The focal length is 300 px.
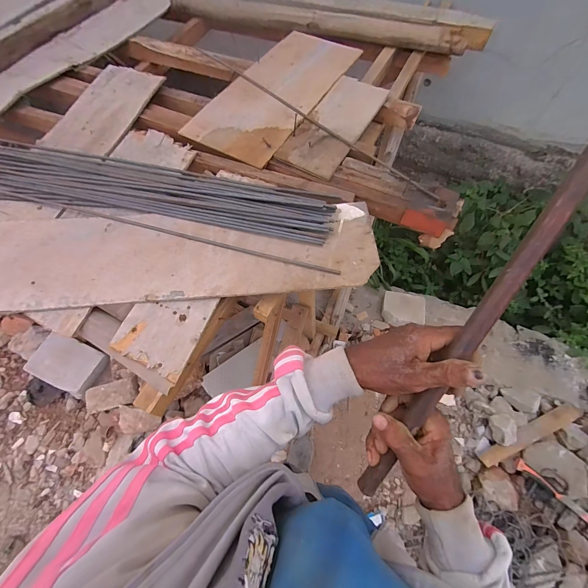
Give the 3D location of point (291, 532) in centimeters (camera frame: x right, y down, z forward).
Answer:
(-0.2, 20.6, 26.1)

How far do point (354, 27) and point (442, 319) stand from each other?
1.330 meters

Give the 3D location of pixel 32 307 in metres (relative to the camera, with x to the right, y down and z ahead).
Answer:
(-0.503, 0.027, 0.580)

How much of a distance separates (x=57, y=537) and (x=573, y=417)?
1.918 metres

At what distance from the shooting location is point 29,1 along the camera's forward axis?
1.164 m

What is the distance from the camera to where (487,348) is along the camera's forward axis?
1579mm

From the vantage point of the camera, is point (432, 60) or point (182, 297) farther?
point (432, 60)

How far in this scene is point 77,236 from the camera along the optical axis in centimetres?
63.5

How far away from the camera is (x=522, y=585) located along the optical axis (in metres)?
1.115

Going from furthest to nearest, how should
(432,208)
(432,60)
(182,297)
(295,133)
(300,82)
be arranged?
(432,60) → (300,82) → (295,133) → (432,208) → (182,297)

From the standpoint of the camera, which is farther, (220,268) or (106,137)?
(106,137)

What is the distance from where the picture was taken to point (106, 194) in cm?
67.5

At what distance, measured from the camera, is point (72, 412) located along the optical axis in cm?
143.8

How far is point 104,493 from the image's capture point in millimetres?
264

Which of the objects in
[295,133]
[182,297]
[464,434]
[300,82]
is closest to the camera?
[182,297]

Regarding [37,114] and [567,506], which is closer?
[37,114]

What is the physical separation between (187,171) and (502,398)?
1645mm

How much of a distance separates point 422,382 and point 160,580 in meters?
0.244

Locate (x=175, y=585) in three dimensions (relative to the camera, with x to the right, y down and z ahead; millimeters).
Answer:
(-70, 172, 177)

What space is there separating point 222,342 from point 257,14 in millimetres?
1314

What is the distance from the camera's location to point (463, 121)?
1.590 m

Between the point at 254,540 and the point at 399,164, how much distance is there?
193.9cm

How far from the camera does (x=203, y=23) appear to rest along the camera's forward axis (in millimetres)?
1218
